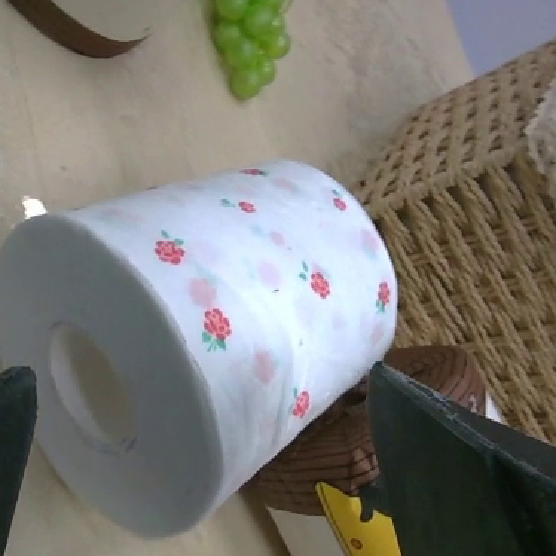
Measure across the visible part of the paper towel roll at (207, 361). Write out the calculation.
True size ≈ 9.5 cm
Edges: (166, 187), (238, 486)
Apparent size = √((238 - 166)² + (486 - 187)²) = 308 px
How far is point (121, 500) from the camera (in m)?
0.195
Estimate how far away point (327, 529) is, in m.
0.235
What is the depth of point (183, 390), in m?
0.156
